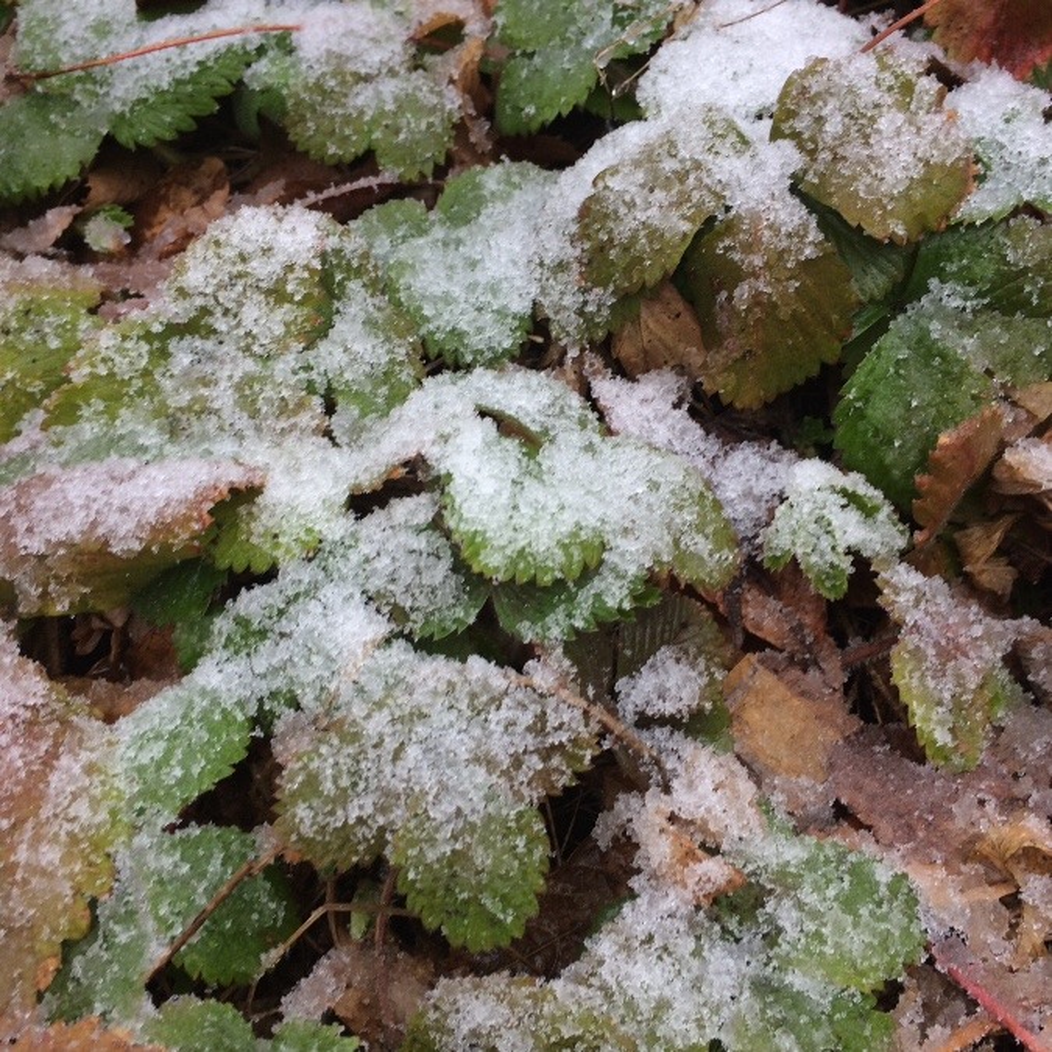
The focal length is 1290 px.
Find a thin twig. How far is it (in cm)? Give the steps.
Pixel: (151, 49)
Opposite edges: (11, 77), (301, 27)
Size in the image = √((301 − 11)² + (77 − 27)²) = 294 px
Real size ≈ 7.5 cm
Depth = focal length × real size / size in the image = 1290 × 7.5 / 294 = 32.9 cm
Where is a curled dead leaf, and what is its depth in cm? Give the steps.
Pixel: (956, 469)
Opposite edges: (915, 541), (996, 405)
Size in the image = √((996 − 915)² + (541 − 405)²) = 158 px
Real size ≈ 3.3 cm
Depth = focal length × real size / size in the image = 1290 × 3.3 / 158 = 26.9 cm
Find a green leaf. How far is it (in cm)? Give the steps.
Pixel: (430, 786)
Opposite edges: (284, 717), (546, 842)
Size in the image = √((546 − 284)² + (842 − 717)²) = 290 px
Real size ≈ 5.6 cm
Depth = focal length × real size / size in the image = 1290 × 5.6 / 290 = 24.9 cm
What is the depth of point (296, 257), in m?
0.291
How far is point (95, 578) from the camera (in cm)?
26.5
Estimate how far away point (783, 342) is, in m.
0.281
